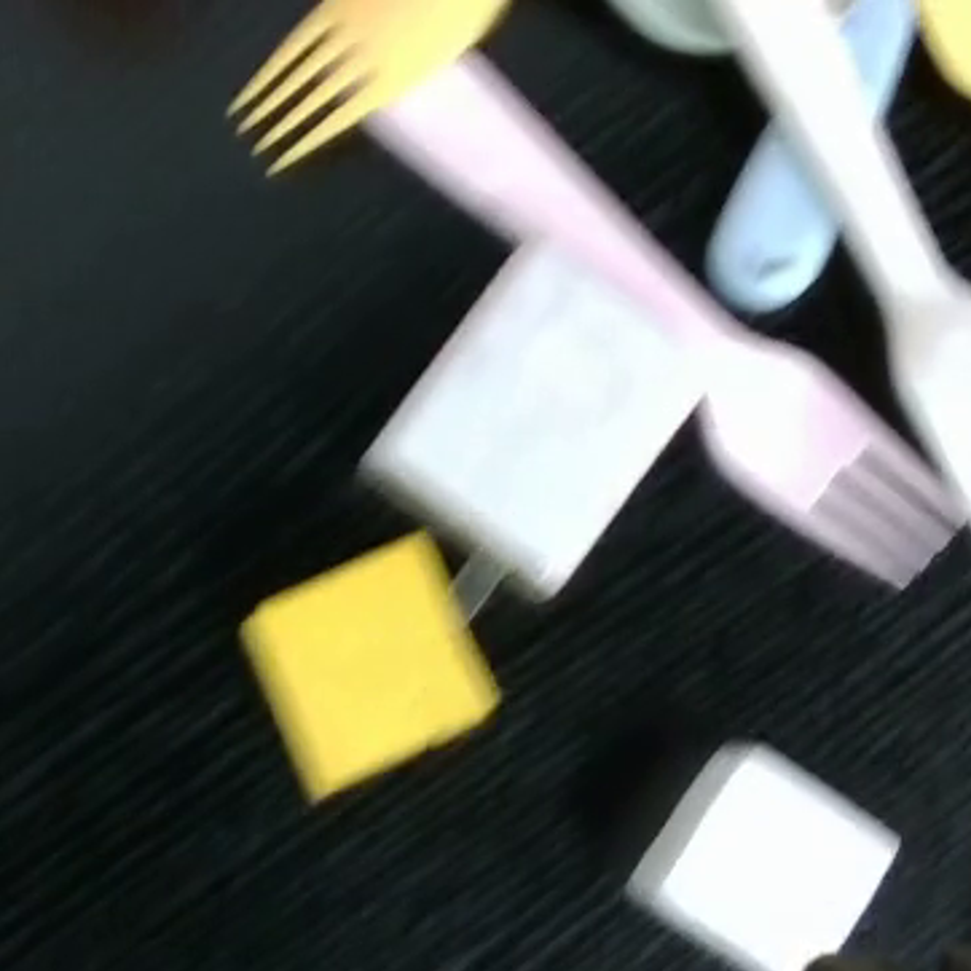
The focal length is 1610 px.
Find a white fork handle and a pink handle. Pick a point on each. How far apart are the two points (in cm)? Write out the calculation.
White fork handle: at (789, 46), depth ≈ 32.3 cm
Pink handle: at (462, 127), depth ≈ 33.1 cm
Offset in the image plane ≈ 6.5 cm
Depth offset = 33.1 - 32.3 = 0.8 cm
Distance = sqrt(offset in the image plane^2 + depth offset^2) = sqrt(6.5^2 + 0.8^2) = 6.5 cm
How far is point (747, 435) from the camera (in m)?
0.327
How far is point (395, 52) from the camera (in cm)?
33.2
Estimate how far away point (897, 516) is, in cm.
32.7
